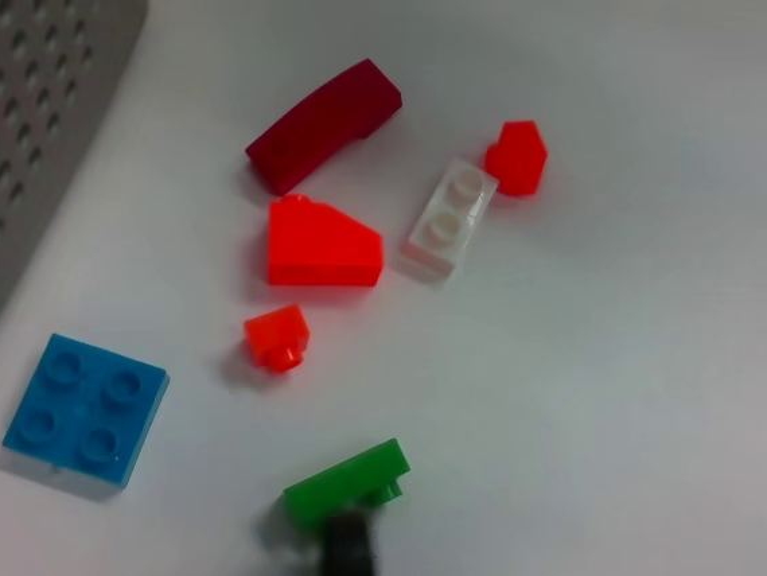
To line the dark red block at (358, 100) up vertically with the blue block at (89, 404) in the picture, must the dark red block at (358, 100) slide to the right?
No
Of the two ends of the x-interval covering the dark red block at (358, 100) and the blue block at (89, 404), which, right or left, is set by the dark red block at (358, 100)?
Right
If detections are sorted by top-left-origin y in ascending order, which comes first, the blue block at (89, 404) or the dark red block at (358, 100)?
The dark red block
